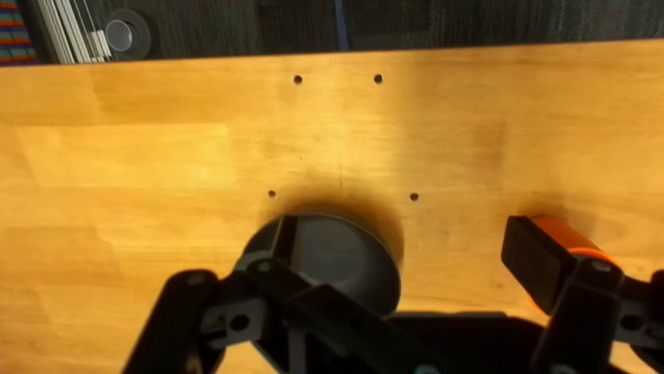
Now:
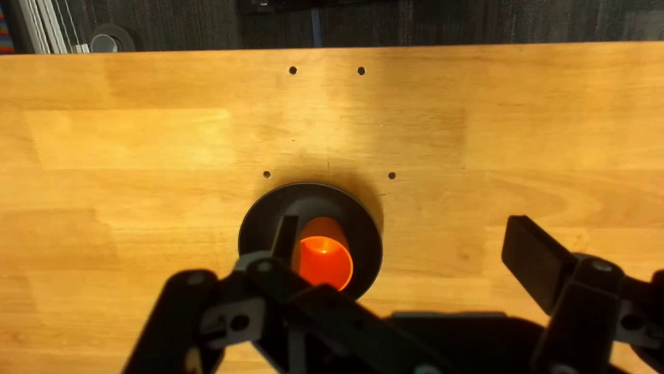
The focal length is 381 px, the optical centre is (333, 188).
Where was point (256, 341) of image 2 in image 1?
on the gripper
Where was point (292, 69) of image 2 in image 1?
[297, 79]
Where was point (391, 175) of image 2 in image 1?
[413, 197]
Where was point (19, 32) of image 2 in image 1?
[34, 16]
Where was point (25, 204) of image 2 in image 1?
[26, 221]
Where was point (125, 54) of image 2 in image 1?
[112, 65]
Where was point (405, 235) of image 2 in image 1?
[429, 261]
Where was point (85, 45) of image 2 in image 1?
[101, 32]
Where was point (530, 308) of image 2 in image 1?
hidden
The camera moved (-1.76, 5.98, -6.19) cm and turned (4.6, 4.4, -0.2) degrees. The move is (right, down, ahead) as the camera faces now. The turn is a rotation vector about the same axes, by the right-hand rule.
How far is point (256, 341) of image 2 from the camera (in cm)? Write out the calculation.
Match in image 1: it moves with the camera, so can't triangulate
Depth ≈ 11.5 cm
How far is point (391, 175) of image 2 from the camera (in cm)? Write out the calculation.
Match in image 1: (413, 197)
Lens distortion: small
Corrected for the turn = (413, 197) rotated by (-4.6, -4.4, 0.2) degrees = (383, 228)
Parallax in y = 228 − 175 = 53 px
Pixels from centre = 228 − 188 = 40 px
Depth = (focal length × move down − pixels from centre × move ahead) / parallax = (381 × 5.98 − 40 × (-6.19)) / 53 = (2278.38 − (-247.6)) / 53 = 2525.98 / 53 = 47.7 cm
